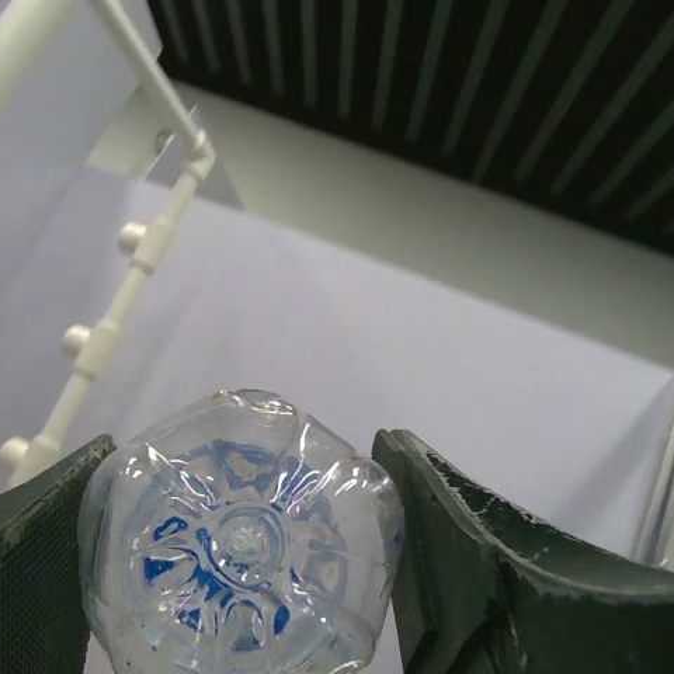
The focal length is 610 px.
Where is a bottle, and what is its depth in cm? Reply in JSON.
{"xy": [242, 518], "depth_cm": 10.2}
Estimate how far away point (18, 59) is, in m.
0.335
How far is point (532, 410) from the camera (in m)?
0.863
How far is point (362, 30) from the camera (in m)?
2.117
